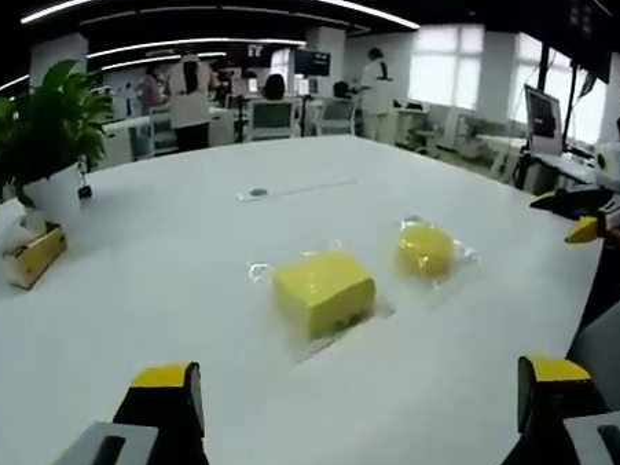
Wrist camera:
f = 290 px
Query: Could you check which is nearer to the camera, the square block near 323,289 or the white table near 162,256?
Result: the square block
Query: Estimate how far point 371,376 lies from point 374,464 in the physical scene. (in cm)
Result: about 8.4 centimetres
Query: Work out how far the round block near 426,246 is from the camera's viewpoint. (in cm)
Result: about 34.8 centimetres
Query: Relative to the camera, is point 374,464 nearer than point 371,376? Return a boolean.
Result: true
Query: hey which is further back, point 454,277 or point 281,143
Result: point 281,143
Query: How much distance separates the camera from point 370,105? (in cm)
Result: about 348.7 centimetres
